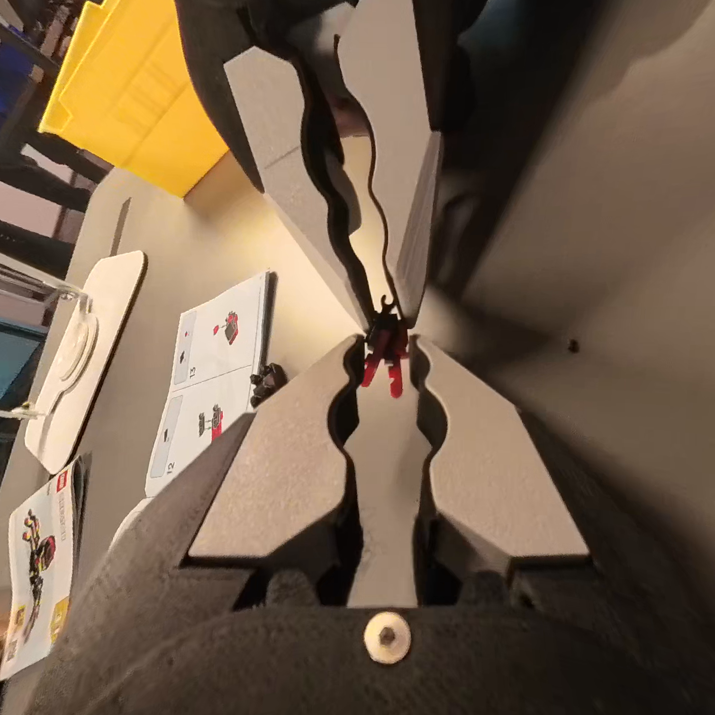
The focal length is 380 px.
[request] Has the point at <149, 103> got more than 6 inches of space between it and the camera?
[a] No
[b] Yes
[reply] b
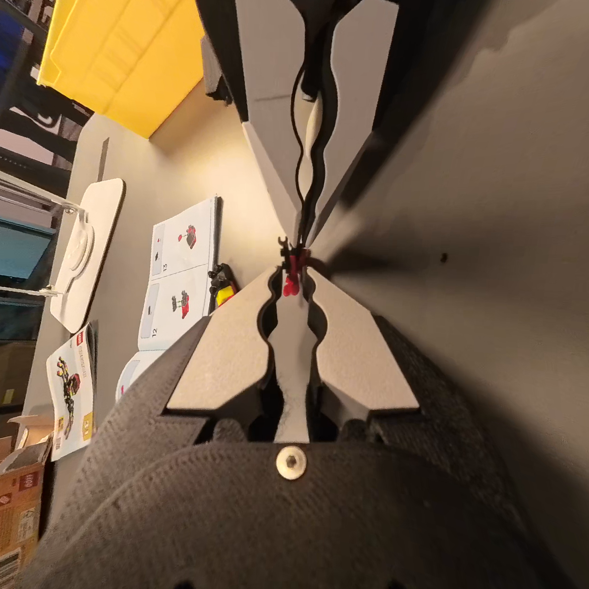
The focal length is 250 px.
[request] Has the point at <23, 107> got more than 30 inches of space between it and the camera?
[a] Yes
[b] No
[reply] a
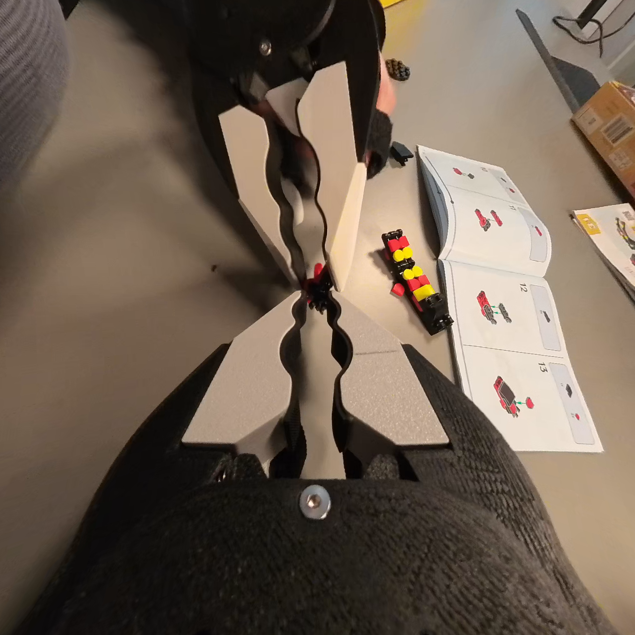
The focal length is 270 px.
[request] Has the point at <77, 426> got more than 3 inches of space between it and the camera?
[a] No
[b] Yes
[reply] b
